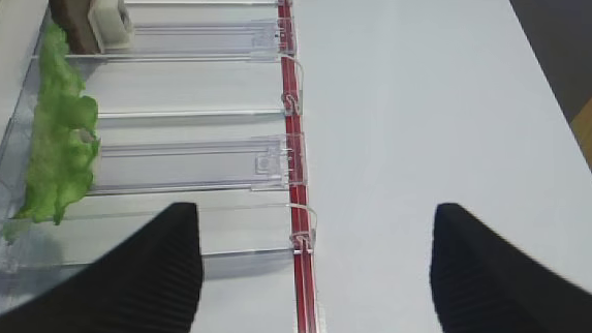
(1) How far to the side of the end effector does the lettuce lie?
Solution: left 12.0 centimetres
(2) For this image, determine the depth of the lettuce.
Solution: ~24.2 centimetres
